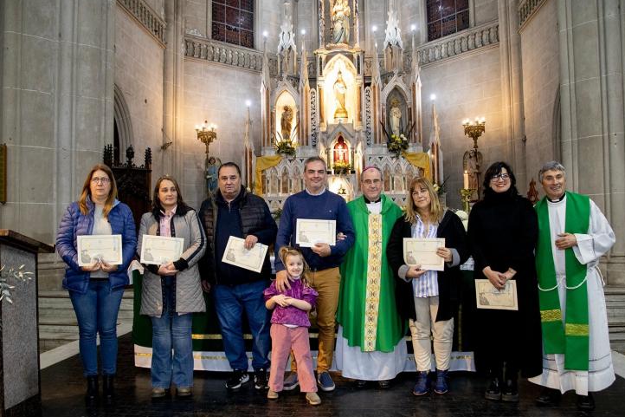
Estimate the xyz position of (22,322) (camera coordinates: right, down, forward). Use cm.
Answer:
(-197, 78, 342)

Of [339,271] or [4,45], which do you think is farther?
[4,45]

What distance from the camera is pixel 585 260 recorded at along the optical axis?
3674 mm

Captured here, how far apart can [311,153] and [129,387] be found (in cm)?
928

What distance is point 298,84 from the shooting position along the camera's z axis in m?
14.2

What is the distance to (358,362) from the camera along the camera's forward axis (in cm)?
428

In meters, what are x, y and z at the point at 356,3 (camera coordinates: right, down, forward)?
(1.22, -5.75, 14.15)

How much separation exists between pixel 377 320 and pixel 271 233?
114 centimetres

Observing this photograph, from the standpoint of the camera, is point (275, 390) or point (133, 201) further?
point (133, 201)

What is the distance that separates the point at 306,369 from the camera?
12.5ft

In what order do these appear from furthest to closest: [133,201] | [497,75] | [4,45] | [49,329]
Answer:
[497,75], [133,201], [4,45], [49,329]

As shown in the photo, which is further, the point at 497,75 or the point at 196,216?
the point at 497,75

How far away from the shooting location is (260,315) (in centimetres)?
420

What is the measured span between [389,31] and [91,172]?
1177 centimetres

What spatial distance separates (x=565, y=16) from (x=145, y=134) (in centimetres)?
917

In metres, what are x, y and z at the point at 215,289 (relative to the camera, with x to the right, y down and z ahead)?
(-0.80, 0.67, 4.18)

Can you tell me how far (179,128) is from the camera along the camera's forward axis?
44.4ft

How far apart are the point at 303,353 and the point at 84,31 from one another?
7032 mm

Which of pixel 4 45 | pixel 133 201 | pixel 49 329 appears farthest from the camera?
pixel 133 201

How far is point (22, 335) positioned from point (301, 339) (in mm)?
1952

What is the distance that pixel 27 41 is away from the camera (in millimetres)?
7800

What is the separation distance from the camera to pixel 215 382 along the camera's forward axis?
174 inches

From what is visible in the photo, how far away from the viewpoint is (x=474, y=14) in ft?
45.7
